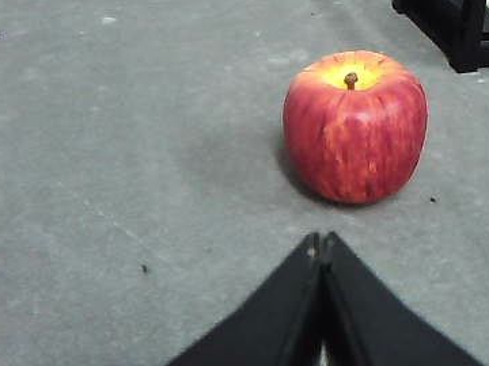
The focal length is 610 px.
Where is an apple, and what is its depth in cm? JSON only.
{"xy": [356, 125], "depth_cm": 27.7}
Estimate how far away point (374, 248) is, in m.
0.292
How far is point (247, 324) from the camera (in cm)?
9.0
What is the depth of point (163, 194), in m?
0.312
